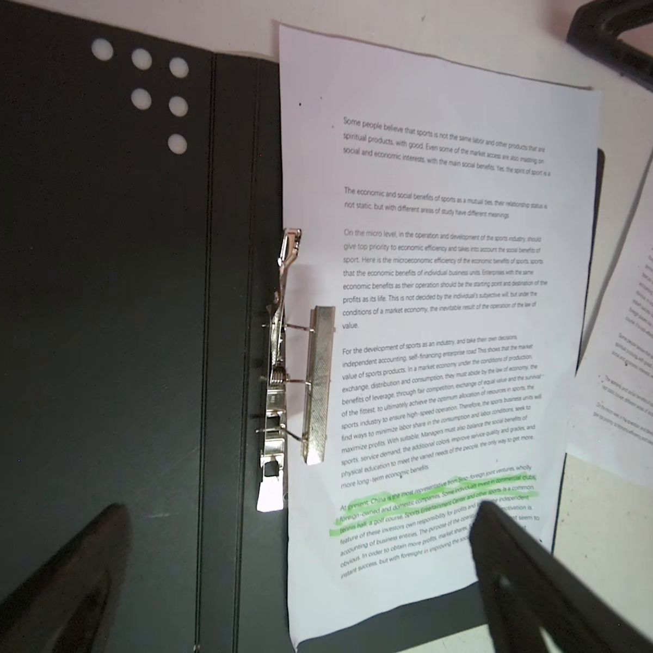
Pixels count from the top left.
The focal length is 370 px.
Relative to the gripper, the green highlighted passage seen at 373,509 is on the right.
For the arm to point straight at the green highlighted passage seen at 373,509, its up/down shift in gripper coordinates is 9.9 centimeters down.
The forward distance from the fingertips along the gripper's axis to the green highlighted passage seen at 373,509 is 8.3 centimeters.
